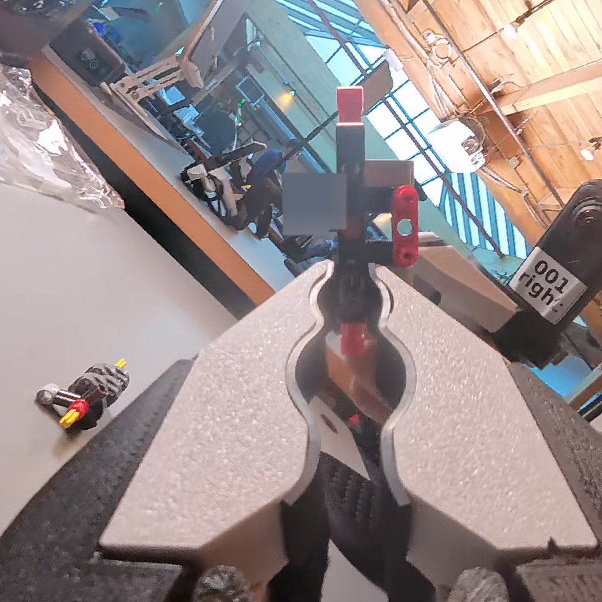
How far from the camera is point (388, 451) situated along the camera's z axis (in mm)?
76

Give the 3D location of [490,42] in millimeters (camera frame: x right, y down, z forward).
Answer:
(1836, -2464, 4671)

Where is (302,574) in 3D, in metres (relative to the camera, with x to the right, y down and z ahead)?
(0.004, 0.162, 0.296)

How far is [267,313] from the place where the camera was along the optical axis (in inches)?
4.34

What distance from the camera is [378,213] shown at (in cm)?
14.7

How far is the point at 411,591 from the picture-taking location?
391 mm

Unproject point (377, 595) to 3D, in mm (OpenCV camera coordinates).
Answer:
(62, 225, 374)

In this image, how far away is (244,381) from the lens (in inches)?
3.62

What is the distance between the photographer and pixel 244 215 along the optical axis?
88.3cm

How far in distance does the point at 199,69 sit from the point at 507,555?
1303 mm

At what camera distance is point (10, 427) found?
0.725ft

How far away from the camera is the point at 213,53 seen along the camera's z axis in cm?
124.9

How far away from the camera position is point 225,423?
0.274 ft
